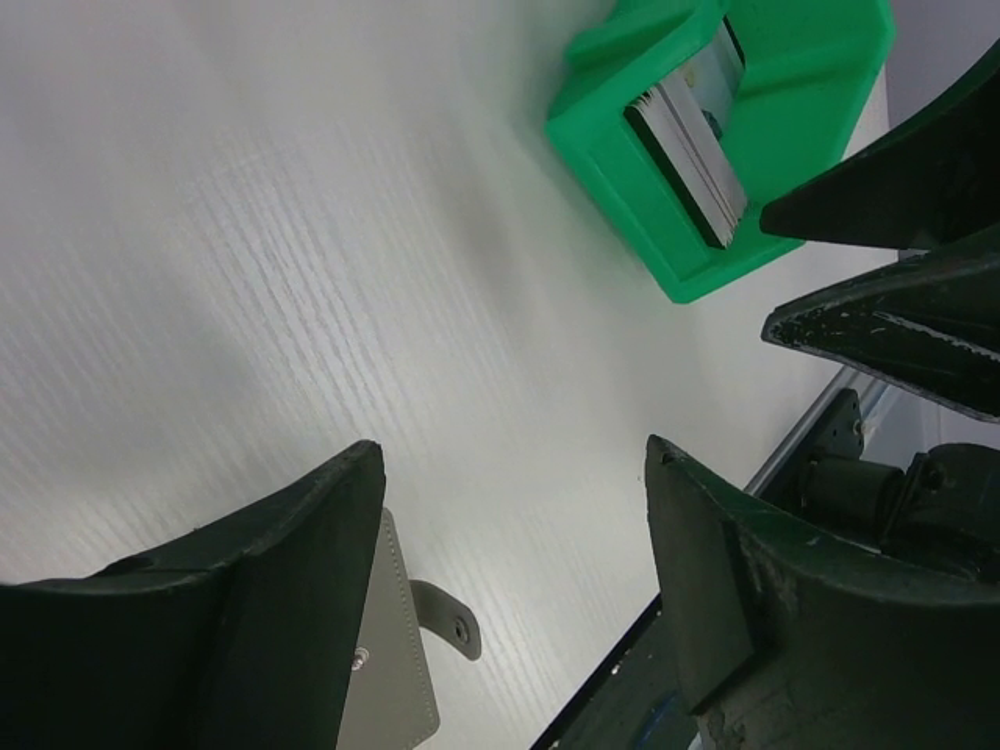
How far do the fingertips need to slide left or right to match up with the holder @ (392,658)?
Left by 4.4 cm.
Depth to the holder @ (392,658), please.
22.8 cm.
